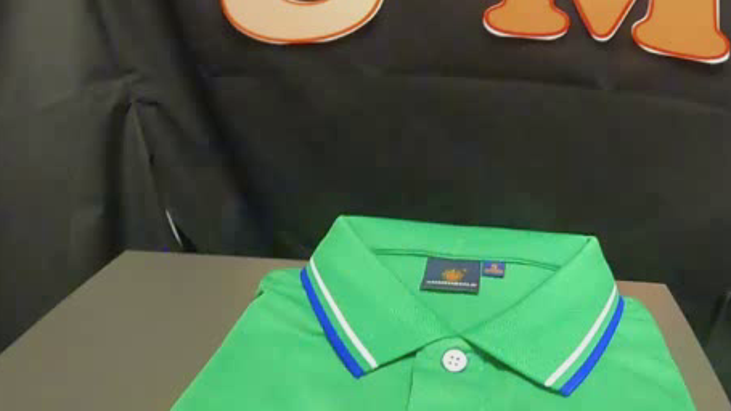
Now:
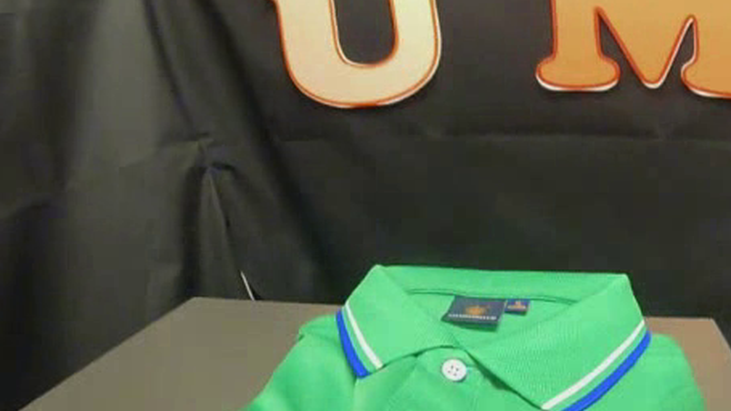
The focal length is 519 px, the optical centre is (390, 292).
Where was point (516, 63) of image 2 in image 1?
[463, 8]
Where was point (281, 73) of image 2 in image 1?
[215, 9]
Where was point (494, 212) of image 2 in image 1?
[427, 155]
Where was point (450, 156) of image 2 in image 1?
[386, 97]
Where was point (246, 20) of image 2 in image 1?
out of view
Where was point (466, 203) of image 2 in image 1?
[400, 145]
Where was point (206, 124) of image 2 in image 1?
[132, 60]
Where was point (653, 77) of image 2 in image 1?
[602, 31]
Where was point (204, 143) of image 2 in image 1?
[130, 80]
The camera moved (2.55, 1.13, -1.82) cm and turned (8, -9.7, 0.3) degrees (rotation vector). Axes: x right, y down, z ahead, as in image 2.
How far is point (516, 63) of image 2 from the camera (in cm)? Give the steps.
Same point in image 1: (463, 8)
Lens distortion: too large to triangulate
Depth by eye ≈ 67.1 cm
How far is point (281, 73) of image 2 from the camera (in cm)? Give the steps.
Same point in image 1: (215, 9)
Lens distortion: too large to triangulate
Depth by eye ≈ 78.9 cm
